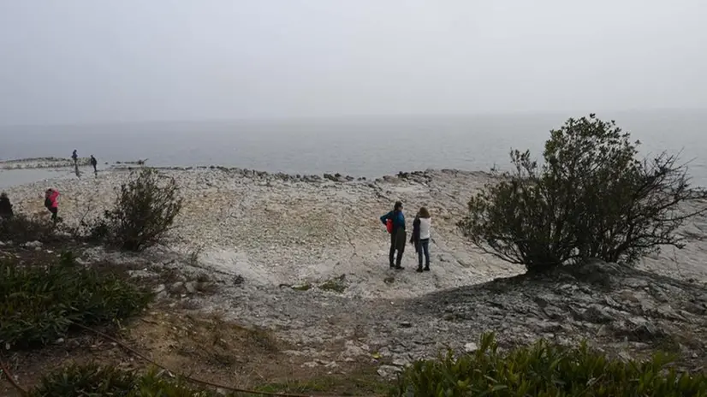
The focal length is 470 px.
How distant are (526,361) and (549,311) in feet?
14.4

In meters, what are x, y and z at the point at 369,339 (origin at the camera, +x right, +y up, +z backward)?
(0.27, -2.37, -7.88)

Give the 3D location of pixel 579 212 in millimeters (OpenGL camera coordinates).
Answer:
(4605, -287, -9500)

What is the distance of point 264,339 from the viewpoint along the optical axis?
7.59 m

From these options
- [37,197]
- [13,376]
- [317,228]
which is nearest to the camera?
[13,376]

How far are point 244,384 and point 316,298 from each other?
4681 mm

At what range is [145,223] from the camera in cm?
1322

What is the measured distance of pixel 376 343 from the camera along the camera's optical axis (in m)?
7.64

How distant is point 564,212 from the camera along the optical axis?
9.64m

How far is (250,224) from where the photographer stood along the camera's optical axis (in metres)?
18.7

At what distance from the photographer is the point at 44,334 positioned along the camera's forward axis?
6098mm

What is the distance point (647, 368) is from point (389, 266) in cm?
1024

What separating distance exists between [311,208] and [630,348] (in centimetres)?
1601

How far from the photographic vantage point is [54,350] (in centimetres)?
613

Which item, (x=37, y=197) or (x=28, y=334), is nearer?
(x=28, y=334)

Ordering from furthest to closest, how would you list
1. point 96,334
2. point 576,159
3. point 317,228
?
point 317,228
point 576,159
point 96,334

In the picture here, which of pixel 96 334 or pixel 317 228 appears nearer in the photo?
pixel 96 334

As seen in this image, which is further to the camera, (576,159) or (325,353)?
(576,159)

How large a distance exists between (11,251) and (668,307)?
13.9 m

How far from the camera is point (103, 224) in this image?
13.5 m

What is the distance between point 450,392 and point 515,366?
824 mm

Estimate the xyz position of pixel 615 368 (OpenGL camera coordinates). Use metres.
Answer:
(2.36, -1.53, -4.20)

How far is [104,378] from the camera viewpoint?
16.2ft
